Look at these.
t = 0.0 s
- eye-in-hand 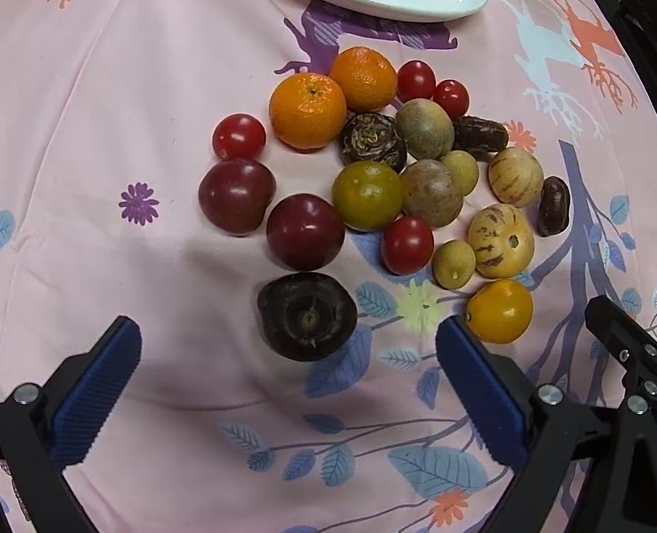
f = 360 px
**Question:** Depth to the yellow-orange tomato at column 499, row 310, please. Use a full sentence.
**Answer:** Relative to the camera, the yellow-orange tomato at column 499, row 310 sits at a depth of 7.4 inches.

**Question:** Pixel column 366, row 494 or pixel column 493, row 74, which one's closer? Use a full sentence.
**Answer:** Out of pixel column 493, row 74 and pixel column 366, row 494, closest to the camera is pixel column 366, row 494.

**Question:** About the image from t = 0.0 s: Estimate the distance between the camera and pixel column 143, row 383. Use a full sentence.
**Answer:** From where the picture was taken, pixel column 143, row 383 is about 6.6 inches away.

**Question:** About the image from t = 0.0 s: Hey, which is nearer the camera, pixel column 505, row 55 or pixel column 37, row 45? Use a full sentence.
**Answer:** Looking at pixel column 505, row 55 and pixel column 37, row 45, what sits nearer the lens is pixel column 37, row 45.

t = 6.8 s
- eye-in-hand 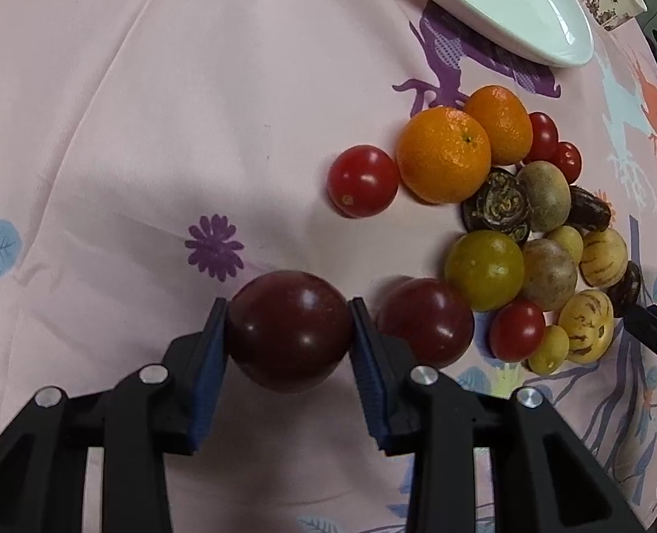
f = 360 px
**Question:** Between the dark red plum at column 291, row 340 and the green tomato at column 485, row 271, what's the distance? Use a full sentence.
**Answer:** A straight line from the dark red plum at column 291, row 340 to the green tomato at column 485, row 271 would be 3.6 inches long.

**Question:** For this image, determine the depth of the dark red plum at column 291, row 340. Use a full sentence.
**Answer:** The depth of the dark red plum at column 291, row 340 is 4.0 inches.

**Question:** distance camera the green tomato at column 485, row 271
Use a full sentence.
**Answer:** Seen from the camera, the green tomato at column 485, row 271 lies at a depth of 5.8 inches.

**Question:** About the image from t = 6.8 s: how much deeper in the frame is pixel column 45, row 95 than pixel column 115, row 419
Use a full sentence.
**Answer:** The extra depth of pixel column 45, row 95 over pixel column 115, row 419 is 2.4 inches.

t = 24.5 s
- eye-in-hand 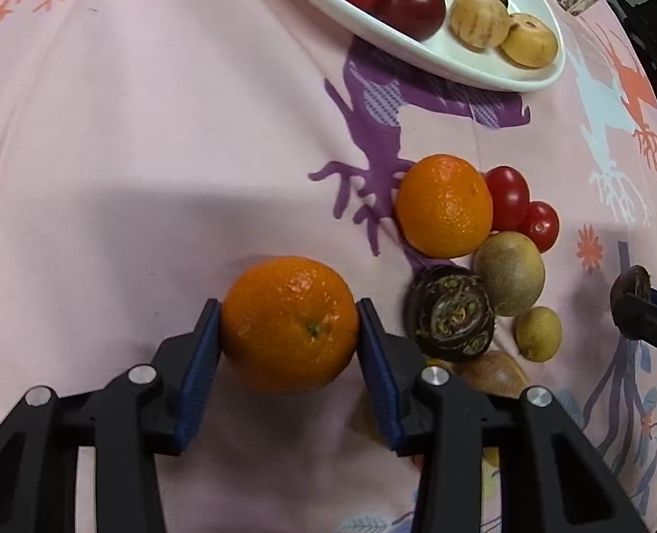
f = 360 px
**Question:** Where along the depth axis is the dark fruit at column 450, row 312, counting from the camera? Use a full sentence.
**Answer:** The estimated depth of the dark fruit at column 450, row 312 from the camera is 5.7 inches.

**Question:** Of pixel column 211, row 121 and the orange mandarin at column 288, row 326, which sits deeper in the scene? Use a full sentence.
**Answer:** Between the orange mandarin at column 288, row 326 and pixel column 211, row 121, the one that lies farther from the camera is pixel column 211, row 121.

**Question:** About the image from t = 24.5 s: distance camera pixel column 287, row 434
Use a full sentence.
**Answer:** From where the picture was taken, pixel column 287, row 434 is about 5.4 inches away.

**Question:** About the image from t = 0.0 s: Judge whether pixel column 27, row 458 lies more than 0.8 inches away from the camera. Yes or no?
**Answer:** yes

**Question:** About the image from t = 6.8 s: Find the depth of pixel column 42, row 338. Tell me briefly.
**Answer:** Pixel column 42, row 338 sits 4.5 inches from the camera.

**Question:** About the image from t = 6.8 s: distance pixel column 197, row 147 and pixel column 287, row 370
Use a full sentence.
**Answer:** The vector from pixel column 197, row 147 to pixel column 287, row 370 has a length of 4.1 inches.

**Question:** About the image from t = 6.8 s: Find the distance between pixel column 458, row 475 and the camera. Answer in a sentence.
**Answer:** The camera's distance to pixel column 458, row 475 comes out to 2.1 inches.

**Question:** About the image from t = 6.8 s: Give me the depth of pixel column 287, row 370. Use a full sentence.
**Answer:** From the lens, pixel column 287, row 370 is about 4.1 inches away.

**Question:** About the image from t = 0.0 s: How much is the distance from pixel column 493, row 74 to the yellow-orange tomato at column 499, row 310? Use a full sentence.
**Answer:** The vector from pixel column 493, row 74 to the yellow-orange tomato at column 499, row 310 has a length of 8.5 inches.

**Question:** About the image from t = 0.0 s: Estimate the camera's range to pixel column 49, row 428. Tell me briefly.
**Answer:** The depth at pixel column 49, row 428 is 2.2 inches.

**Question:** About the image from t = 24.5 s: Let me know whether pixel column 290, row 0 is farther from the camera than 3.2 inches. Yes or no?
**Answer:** yes

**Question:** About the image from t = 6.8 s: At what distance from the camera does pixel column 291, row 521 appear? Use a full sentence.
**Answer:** Along the camera's viewing axis, pixel column 291, row 521 is 5.4 inches out.

